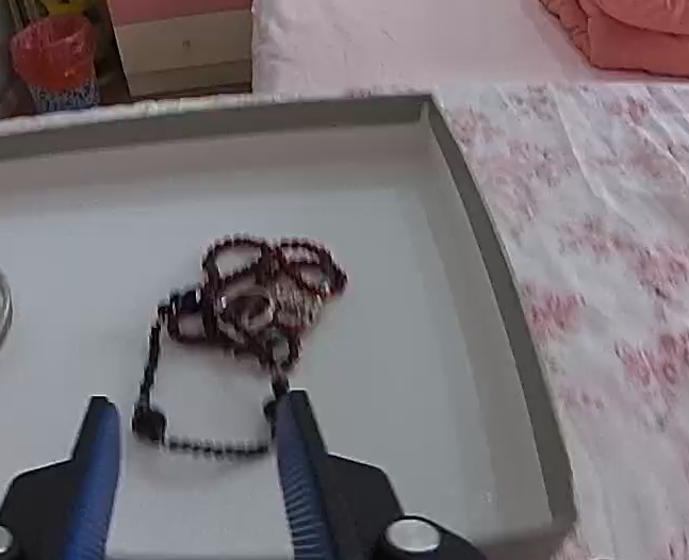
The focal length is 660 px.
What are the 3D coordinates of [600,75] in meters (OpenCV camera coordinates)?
(0.452, -0.336, 1.031)

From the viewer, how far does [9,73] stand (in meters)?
1.93

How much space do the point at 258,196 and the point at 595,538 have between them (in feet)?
0.64

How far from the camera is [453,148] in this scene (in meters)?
0.26

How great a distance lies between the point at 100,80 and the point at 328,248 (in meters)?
1.97

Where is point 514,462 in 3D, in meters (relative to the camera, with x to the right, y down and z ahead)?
(0.050, 0.052, 0.180)

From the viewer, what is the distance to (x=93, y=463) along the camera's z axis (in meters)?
0.09

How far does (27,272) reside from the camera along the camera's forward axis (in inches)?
9.97

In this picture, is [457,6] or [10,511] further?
[457,6]

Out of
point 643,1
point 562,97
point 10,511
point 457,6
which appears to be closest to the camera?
point 10,511

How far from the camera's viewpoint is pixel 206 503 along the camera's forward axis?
18.1 centimetres

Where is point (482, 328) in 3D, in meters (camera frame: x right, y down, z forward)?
(0.047, 0.016, 0.217)

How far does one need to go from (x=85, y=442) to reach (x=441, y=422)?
0.13 m

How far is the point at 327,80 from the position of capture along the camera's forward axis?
1.03 meters

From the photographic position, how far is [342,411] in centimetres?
20.4

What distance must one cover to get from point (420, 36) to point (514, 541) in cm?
111.8

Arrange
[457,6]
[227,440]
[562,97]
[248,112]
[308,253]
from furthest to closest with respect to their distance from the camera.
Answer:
[457,6] > [562,97] > [248,112] > [308,253] > [227,440]

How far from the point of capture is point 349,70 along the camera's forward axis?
1.05 meters

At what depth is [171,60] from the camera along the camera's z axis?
1852 millimetres

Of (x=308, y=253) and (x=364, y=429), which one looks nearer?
(x=364, y=429)

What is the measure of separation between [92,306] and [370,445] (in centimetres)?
12.1
